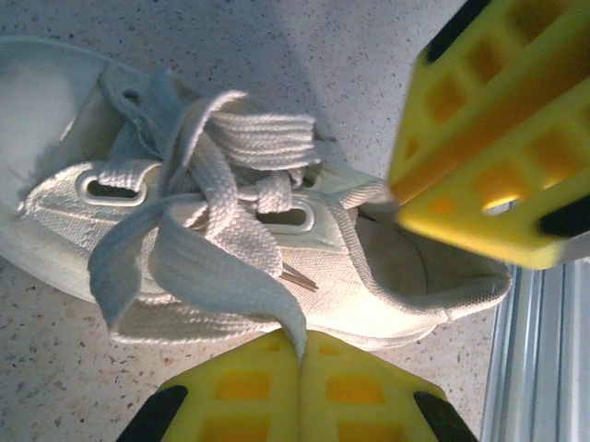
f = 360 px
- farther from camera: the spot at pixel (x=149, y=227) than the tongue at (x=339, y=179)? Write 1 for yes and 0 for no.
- 0
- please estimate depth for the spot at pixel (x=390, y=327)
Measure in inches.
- 6.3 in
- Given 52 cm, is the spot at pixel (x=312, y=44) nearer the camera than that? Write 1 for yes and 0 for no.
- 1
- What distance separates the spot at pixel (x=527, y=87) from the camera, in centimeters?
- 7.5 cm
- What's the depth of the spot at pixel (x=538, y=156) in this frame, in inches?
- 2.8 in
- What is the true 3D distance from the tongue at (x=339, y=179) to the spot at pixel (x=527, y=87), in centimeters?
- 7.0 cm
